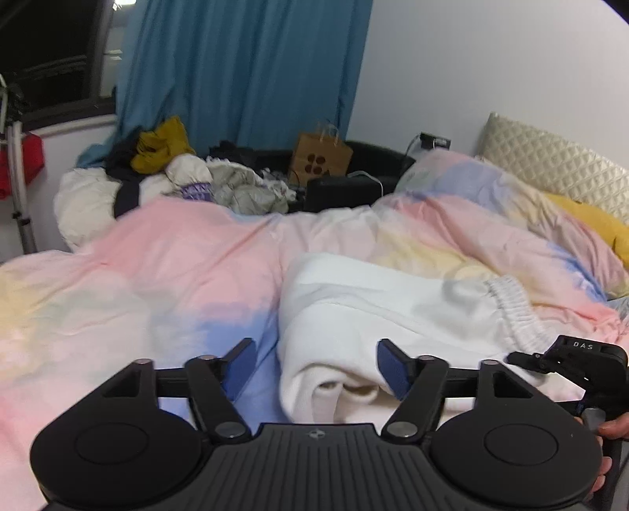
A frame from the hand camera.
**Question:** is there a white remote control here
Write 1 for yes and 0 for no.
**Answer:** 0

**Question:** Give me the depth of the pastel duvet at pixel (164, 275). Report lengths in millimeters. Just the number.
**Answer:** 385

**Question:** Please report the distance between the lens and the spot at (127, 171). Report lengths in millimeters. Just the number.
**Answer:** 949

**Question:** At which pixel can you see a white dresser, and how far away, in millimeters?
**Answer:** White dresser not visible.

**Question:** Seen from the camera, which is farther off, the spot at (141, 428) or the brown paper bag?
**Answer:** brown paper bag

